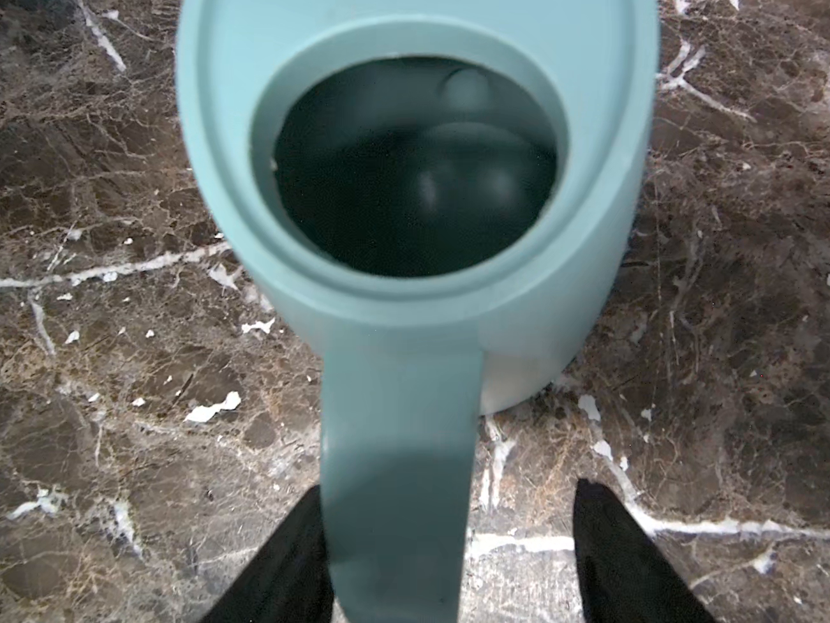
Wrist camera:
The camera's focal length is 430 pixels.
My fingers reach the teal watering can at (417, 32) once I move 0.7 centimetres left, 8.7 centimetres up and 1.9 centimetres forward.
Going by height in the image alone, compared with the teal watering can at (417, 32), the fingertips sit lower.
